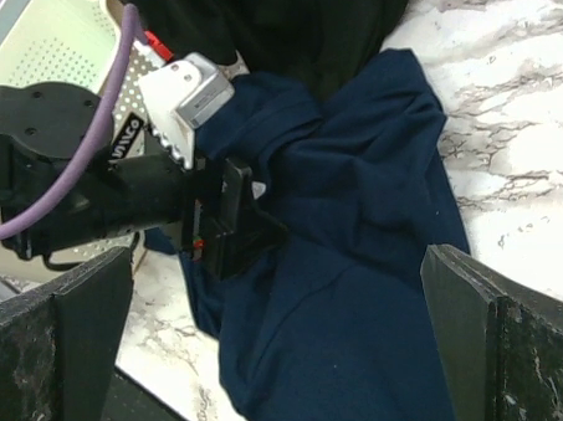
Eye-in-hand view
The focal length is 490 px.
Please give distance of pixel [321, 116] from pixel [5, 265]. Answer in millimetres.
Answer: About 333mm apart.
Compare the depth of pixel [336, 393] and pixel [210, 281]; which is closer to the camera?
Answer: That would be pixel [336, 393].
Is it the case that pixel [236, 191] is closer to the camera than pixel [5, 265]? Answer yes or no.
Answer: Yes
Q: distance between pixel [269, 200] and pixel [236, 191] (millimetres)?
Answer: Around 118mm.
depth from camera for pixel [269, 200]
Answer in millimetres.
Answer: I'd say 466mm.
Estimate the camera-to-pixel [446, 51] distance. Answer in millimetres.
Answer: I'd say 475mm.
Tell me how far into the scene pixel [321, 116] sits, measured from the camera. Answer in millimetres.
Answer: 454mm.
